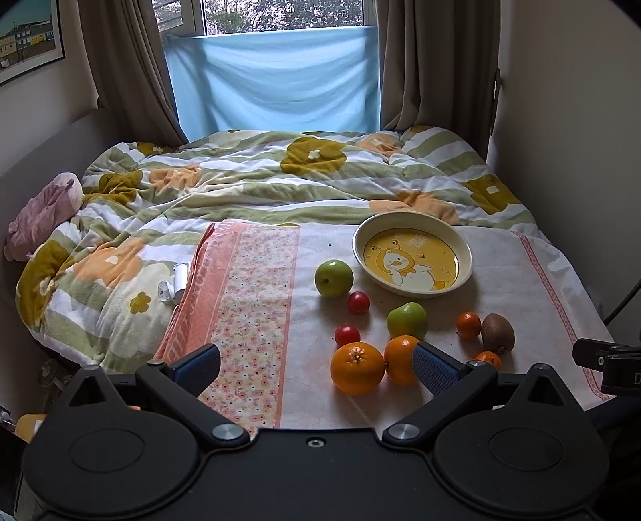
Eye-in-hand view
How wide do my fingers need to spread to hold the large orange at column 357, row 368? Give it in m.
0.060m
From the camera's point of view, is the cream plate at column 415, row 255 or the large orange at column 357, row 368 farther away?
The cream plate
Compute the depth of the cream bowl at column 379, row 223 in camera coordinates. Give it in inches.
20.3in
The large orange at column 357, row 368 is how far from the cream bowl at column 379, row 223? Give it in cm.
29.4cm
